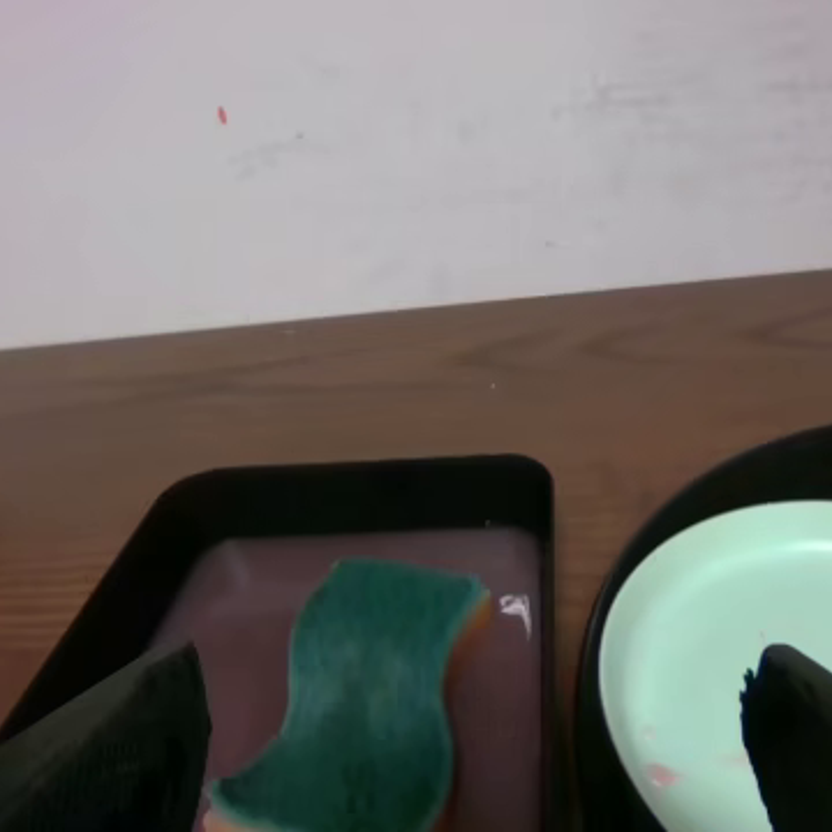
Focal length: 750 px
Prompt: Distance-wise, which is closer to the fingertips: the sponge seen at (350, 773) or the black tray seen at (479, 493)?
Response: the sponge

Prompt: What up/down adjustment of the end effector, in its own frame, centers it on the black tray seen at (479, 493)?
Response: down by 0.119 m

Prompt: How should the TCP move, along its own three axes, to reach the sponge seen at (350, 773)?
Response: left by 0.039 m; down by 0.132 m; forward by 0.091 m

